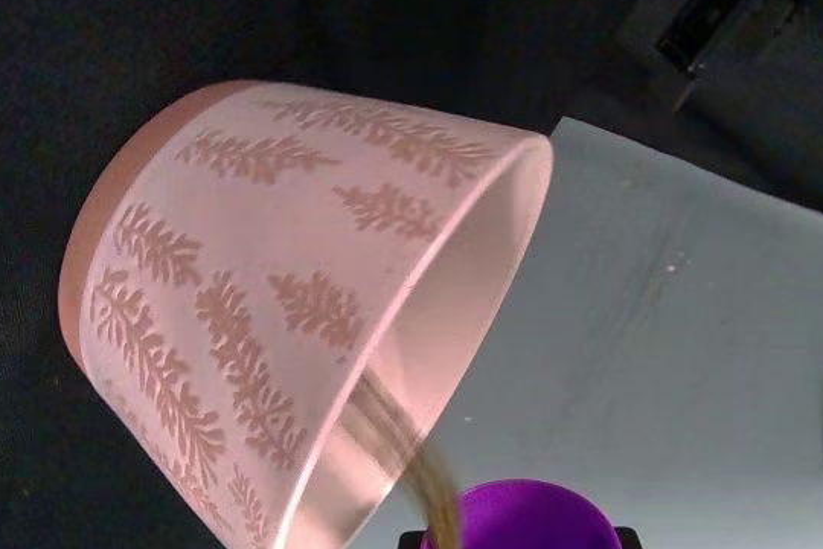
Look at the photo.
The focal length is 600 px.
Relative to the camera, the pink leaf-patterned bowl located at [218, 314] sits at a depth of 11 centimetres.
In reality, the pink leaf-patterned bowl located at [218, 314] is 9 centimetres wide.
